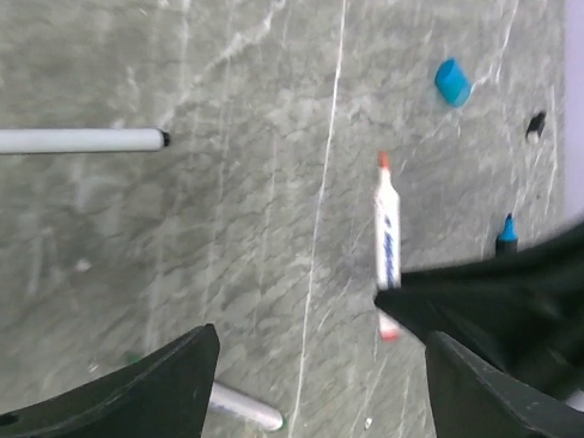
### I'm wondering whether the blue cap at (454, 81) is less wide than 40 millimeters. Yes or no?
Yes.

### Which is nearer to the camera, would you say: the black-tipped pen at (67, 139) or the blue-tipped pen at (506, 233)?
The black-tipped pen.

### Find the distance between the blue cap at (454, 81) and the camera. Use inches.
15.0 inches.

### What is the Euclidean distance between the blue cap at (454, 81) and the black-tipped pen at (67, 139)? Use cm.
29.8 centimeters.

